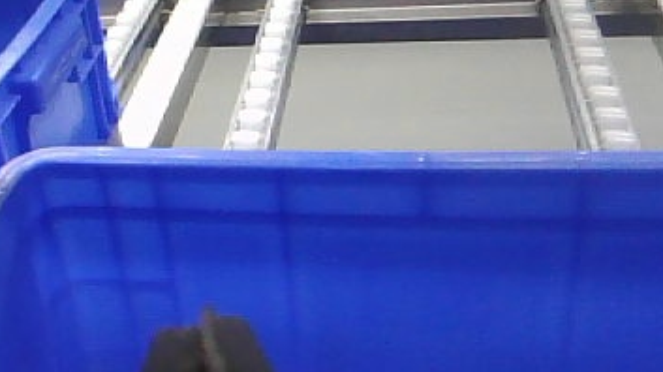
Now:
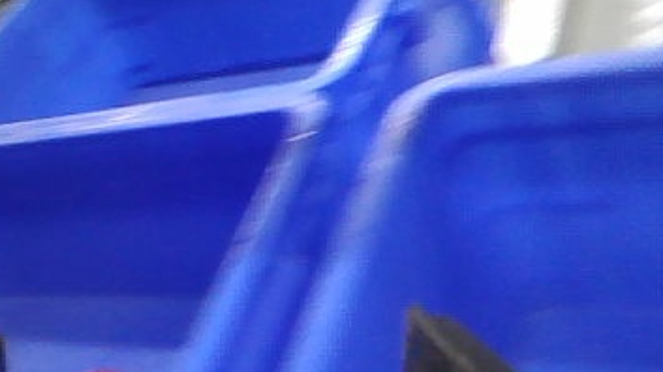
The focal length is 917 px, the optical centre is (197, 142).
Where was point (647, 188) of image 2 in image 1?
[205, 274]
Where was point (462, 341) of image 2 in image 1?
on the gripper
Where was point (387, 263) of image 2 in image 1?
out of view
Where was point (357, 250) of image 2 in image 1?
out of view
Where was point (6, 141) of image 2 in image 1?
out of view
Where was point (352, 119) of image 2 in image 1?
out of view
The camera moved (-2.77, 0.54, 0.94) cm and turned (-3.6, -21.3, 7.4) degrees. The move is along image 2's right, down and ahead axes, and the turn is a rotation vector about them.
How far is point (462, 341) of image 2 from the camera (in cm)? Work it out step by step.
Match in image 1: it moves with the camera, so can't triangulate
Depth by eye: about 10.5 cm
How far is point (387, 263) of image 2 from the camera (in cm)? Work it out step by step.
Match in image 1: out of view, so can't triangulate
Depth by eye: about 39.3 cm
